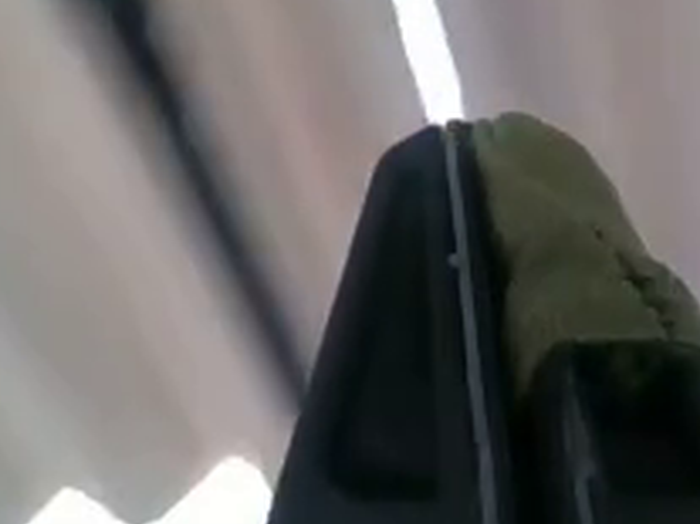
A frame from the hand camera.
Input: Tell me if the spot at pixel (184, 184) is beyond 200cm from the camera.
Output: no
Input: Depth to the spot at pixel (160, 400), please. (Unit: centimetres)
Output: about 93.9cm
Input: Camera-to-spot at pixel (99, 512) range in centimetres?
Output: about 104.3cm
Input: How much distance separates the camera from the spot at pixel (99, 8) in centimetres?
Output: about 65.8cm
